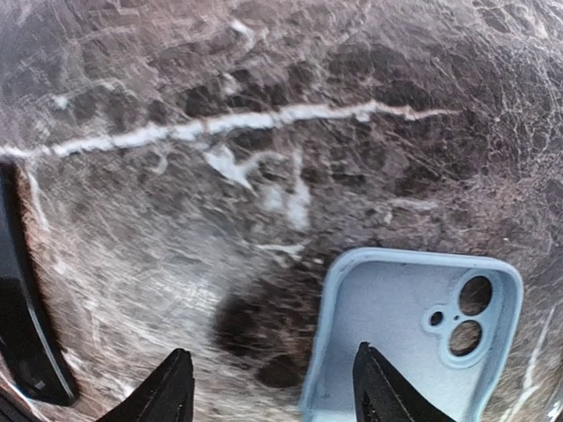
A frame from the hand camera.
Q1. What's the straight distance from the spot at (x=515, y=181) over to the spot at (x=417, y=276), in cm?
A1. ~5.5 cm

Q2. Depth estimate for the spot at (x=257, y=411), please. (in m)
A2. ~0.110 m

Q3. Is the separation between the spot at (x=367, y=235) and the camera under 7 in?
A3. yes

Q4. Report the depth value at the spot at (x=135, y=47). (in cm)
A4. ~10.9 cm

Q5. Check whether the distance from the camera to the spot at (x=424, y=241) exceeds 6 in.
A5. no

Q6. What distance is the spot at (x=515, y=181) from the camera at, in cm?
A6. ~9.0 cm

